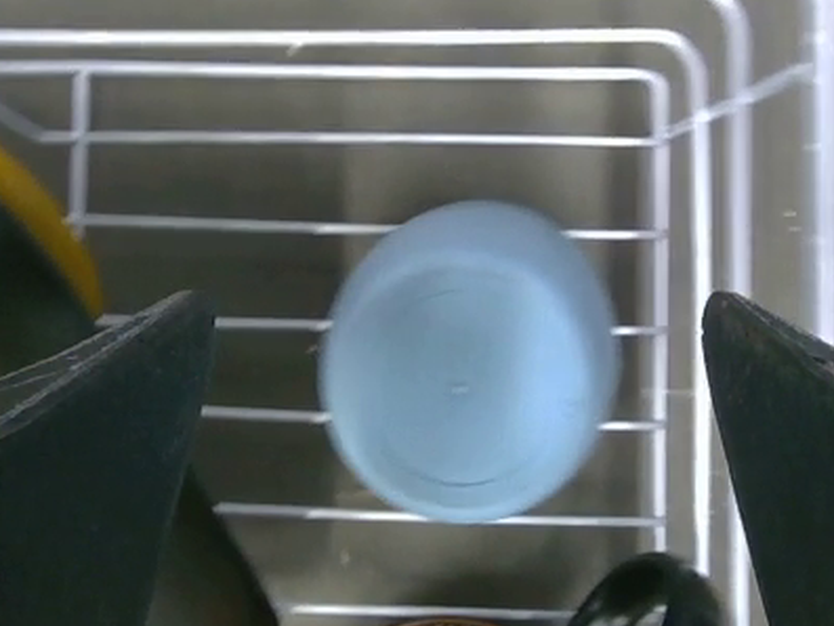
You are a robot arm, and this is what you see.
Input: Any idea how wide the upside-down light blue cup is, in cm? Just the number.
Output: 5.9
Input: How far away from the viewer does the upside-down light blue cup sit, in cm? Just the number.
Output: 15.6
